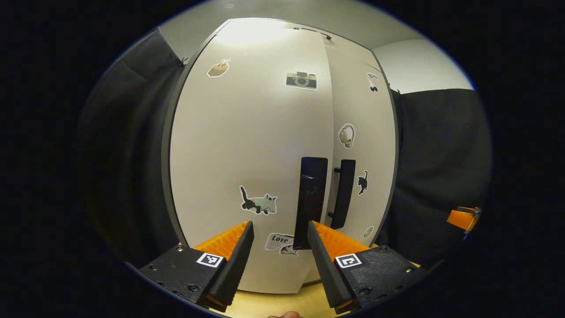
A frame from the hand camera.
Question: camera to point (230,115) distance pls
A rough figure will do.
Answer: 6 inches

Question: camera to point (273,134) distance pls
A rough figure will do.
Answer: 6 inches

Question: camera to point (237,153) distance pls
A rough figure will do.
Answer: 6 inches

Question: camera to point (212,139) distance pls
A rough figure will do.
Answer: 6 inches

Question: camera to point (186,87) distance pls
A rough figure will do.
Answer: 5 inches

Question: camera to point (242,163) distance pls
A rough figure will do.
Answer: 6 inches

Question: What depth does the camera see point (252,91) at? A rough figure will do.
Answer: 6 inches

